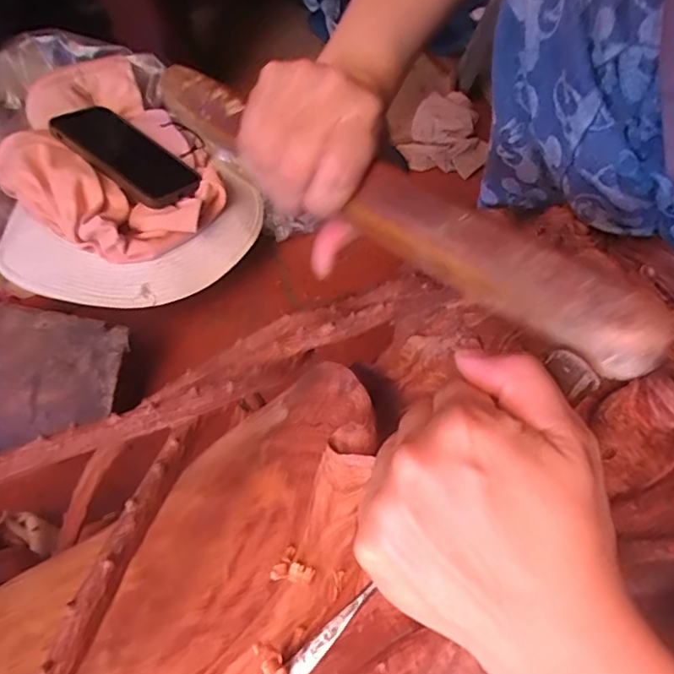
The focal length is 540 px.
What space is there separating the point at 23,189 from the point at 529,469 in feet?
1.842

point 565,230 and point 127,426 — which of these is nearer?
point 127,426

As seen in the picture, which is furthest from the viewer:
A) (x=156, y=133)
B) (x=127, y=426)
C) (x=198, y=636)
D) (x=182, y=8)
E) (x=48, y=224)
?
(x=182, y=8)

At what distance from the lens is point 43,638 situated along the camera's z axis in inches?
7.60

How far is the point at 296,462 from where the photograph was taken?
0.265 m

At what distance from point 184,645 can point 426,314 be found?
22.1 cm

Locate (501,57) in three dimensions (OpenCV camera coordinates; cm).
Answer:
(9.9, -16.9, 32.9)

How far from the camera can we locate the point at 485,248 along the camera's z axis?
0.225 meters

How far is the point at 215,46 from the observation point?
1.018m

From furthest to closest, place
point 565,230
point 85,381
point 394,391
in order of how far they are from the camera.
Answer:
point 85,381 → point 565,230 → point 394,391

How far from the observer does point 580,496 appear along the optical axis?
6.88 inches

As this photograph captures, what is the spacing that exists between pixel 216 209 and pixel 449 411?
0.476 meters

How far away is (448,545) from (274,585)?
0.275ft

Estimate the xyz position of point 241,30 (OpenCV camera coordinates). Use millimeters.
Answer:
(-182, -585, 1040)

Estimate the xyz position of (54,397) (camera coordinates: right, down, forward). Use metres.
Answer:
(-0.264, 0.057, 0.502)

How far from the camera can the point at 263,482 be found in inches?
10.12

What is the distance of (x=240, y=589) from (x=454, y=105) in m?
0.732

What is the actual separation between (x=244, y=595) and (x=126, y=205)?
1.481 ft

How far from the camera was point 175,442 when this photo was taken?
224mm

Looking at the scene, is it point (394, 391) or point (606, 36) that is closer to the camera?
point (606, 36)

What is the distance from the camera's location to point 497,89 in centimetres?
35.1

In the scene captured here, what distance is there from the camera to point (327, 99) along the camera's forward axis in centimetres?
25.6

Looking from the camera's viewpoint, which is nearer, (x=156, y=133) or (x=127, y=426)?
(x=127, y=426)
